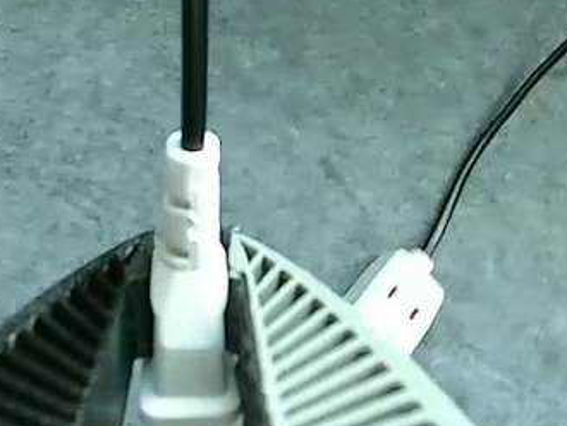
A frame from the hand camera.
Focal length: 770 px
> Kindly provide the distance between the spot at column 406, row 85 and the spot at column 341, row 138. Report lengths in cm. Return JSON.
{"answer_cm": 4.1}
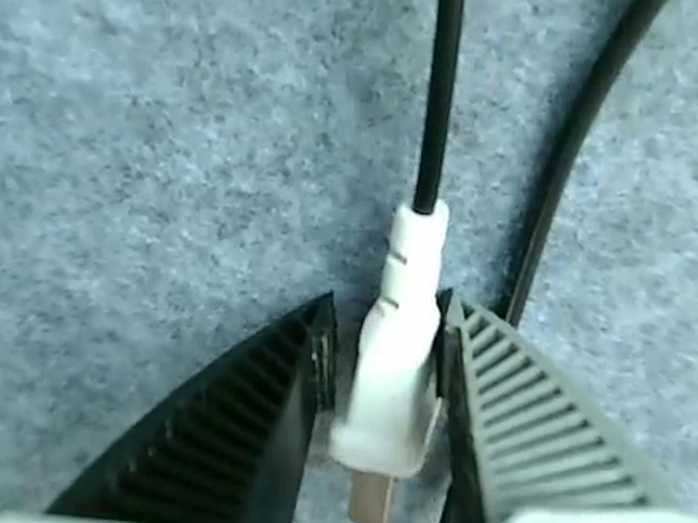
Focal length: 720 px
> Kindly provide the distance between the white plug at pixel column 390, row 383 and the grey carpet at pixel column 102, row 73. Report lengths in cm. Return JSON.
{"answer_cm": 6.4}
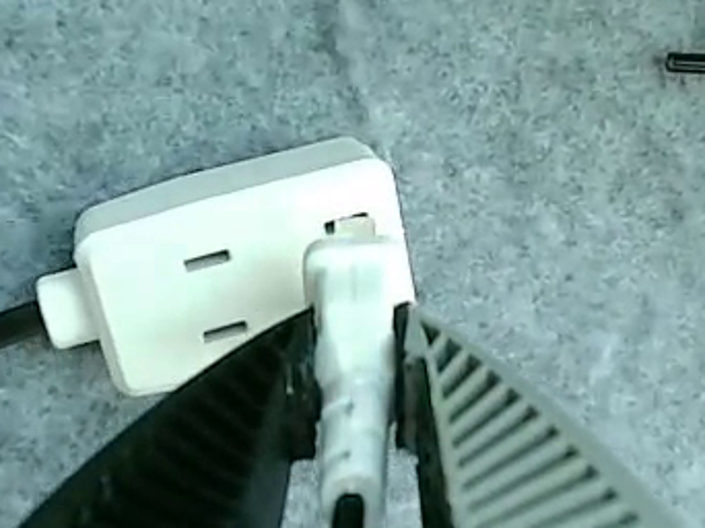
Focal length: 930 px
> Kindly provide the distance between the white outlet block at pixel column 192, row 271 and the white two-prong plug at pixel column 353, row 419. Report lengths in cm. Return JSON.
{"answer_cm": 3.9}
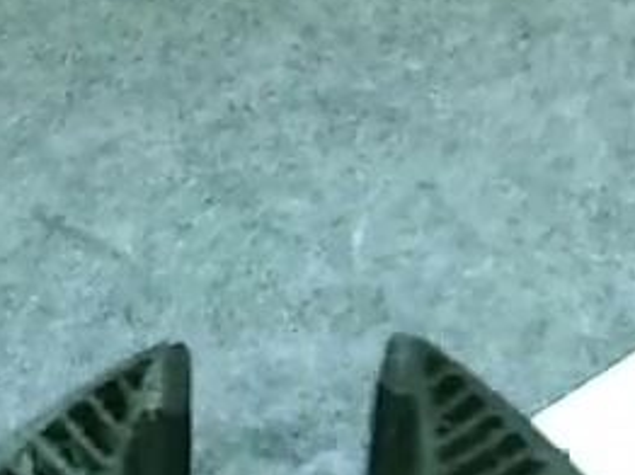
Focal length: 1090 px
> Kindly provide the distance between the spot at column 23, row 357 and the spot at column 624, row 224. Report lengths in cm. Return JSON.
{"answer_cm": 12.1}
